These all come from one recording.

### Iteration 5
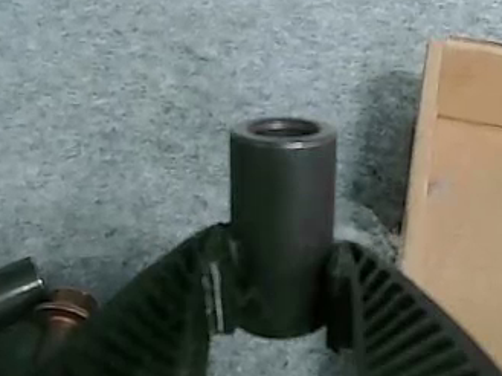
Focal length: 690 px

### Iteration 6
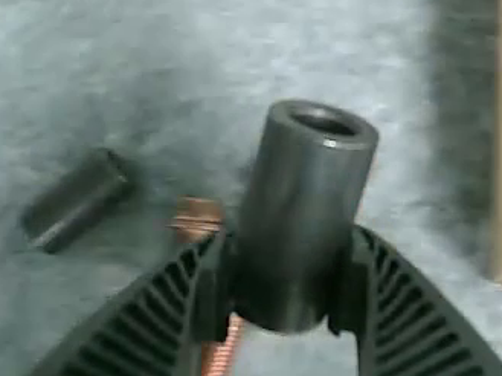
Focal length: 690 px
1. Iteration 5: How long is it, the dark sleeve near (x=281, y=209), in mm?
Approx. 40 mm.
